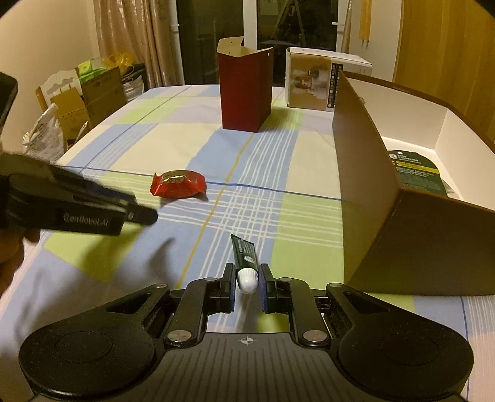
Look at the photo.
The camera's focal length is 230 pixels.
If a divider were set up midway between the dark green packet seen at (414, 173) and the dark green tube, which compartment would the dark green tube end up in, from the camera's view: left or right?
left
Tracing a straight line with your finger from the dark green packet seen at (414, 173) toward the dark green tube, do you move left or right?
left
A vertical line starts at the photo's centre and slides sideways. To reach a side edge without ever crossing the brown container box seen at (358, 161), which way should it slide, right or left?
left
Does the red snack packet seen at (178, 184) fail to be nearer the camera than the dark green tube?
yes
